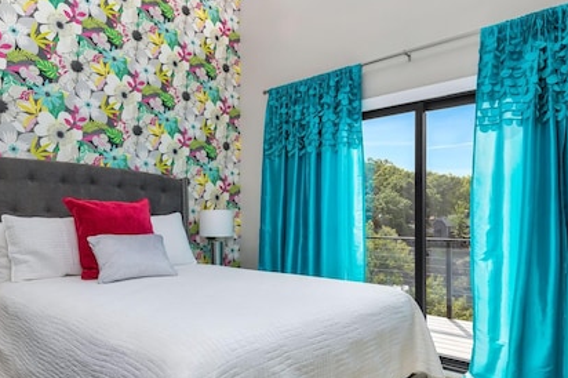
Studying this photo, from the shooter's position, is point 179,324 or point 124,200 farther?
point 124,200

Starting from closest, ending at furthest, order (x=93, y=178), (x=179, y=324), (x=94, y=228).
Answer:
(x=179, y=324)
(x=94, y=228)
(x=93, y=178)

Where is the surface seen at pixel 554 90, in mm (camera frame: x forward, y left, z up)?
(2420, -1451, 524)

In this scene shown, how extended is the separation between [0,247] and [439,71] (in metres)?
2.88

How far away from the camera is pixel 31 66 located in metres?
2.76

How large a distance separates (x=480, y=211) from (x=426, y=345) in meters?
1.04

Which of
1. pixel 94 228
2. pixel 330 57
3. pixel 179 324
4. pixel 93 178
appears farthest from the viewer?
pixel 330 57

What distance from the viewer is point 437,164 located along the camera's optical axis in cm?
317

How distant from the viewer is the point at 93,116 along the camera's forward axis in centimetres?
307

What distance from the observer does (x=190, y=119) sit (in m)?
3.74

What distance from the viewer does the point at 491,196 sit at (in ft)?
8.50

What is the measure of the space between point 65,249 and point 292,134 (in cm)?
198

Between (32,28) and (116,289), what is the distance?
78.2 inches

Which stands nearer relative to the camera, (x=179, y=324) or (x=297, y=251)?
(x=179, y=324)

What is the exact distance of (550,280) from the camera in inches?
91.8

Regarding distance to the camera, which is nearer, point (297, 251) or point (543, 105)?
point (543, 105)

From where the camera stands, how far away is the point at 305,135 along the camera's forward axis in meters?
3.52

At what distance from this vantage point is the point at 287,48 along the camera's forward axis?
381 cm

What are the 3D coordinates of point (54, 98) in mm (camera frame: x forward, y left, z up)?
(2867, 1583, 619)

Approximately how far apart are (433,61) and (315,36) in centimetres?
109

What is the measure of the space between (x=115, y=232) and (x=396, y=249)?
2059 mm

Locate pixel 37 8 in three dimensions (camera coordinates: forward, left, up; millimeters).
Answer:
(2816, 1650, 1200)

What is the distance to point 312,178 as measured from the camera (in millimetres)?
3404
